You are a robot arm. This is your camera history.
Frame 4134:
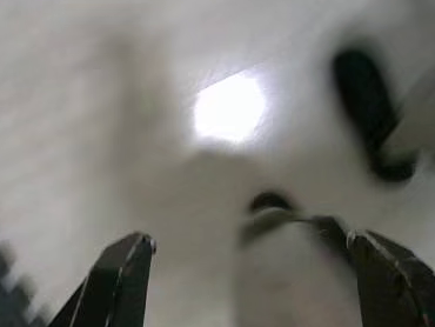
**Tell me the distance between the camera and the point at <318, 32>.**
628 mm

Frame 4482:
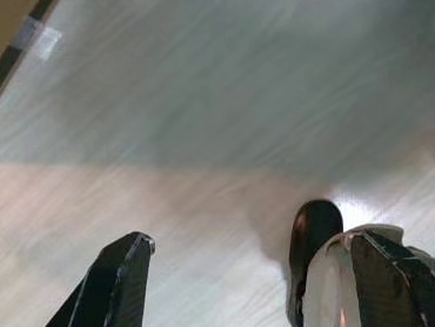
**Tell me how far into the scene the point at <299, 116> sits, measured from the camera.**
633 mm

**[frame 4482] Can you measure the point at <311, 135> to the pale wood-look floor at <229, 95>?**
118 mm

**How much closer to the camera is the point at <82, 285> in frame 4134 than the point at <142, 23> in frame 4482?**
565 mm

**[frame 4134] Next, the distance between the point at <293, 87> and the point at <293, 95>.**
11 mm

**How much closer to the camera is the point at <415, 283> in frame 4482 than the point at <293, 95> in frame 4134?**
549 mm

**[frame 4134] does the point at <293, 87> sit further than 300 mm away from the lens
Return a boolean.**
true

